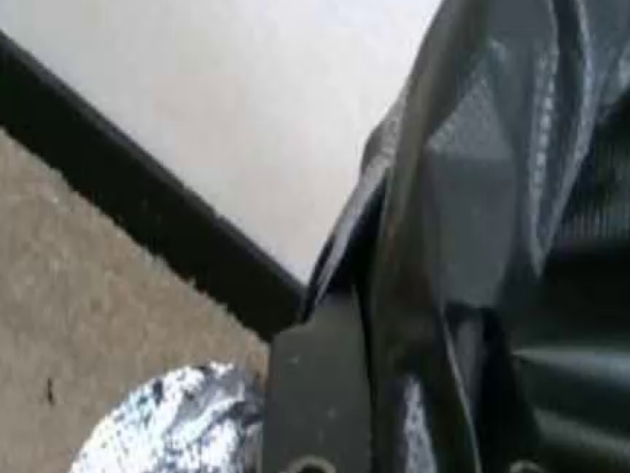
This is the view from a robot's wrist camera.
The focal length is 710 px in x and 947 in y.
What's the range from the camera to the point at (274, 170)? Use a full sentence.
From where the picture was taken, the point at (274, 170) is about 0.530 m away.
What's the range from the camera to the point at (175, 38)? Use a full sentence.
From where the picture was taken, the point at (175, 38) is about 0.492 m away.
What's the range from the camera to the point at (353, 19)? Use a full sentence.
From where the picture was taken, the point at (353, 19) is about 0.468 m away.
What's the range from the camera to the point at (95, 260)? Use a full sentence.
From where the picture was taken, the point at (95, 260) is about 0.523 m away.
What's the range from the camera to the point at (222, 78)? Use a full sentence.
From where the picture was taken, the point at (222, 78) is about 0.500 m away.
